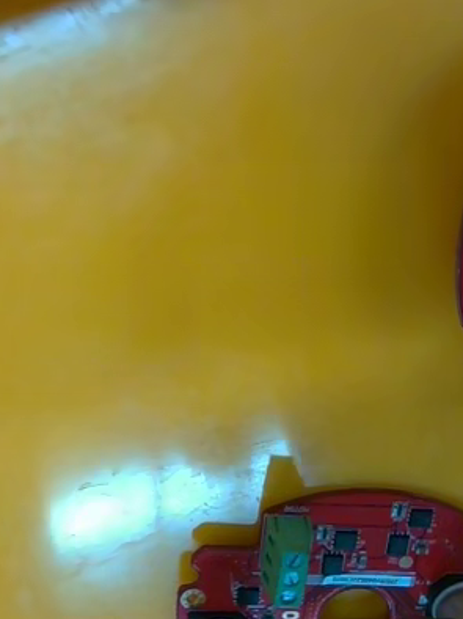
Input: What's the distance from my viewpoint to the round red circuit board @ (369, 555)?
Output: 14.9 cm.
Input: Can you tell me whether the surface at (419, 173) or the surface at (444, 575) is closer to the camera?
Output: Pretty sure it's the surface at (419, 173).
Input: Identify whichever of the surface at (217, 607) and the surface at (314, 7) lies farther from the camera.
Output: The surface at (217, 607) lies farther out.
